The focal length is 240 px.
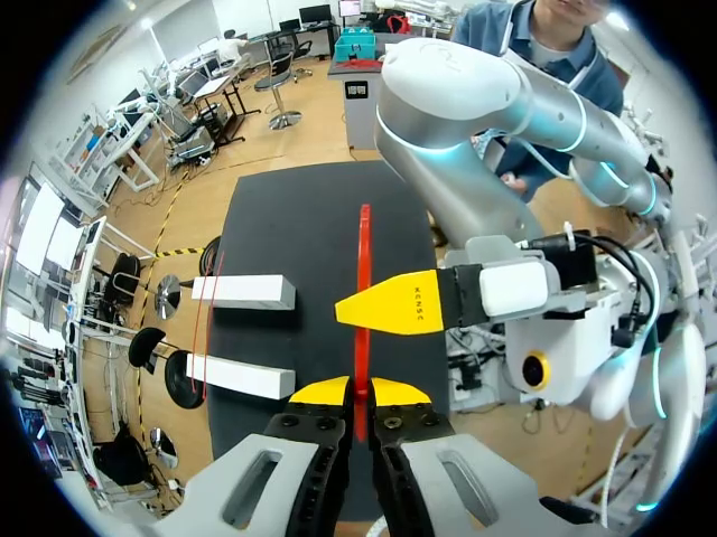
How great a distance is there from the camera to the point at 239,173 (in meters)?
1.847

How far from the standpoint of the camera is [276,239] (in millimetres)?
691

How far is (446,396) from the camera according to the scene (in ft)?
1.750

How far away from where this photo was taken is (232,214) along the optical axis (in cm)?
73.6

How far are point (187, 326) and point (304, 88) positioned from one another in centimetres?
313.5

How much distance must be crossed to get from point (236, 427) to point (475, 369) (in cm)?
115.3

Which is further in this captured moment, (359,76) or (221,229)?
(221,229)

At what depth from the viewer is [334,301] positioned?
625 mm

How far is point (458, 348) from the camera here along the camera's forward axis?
3.888 feet

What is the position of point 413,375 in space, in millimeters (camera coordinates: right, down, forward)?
(127, 251, 557)

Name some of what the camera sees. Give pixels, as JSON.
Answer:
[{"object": "thin red band", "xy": [363, 270]}, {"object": "red strand", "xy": [206, 326]}]

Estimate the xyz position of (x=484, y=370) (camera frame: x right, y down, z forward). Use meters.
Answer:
(0.669, 0.523, 1.123)

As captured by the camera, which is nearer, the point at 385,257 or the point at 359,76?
the point at 385,257

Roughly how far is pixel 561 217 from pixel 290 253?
2.293 meters

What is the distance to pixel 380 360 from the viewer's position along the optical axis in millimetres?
572

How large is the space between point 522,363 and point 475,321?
0.086m

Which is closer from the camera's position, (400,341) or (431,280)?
(431,280)

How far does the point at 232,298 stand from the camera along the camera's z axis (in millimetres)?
518
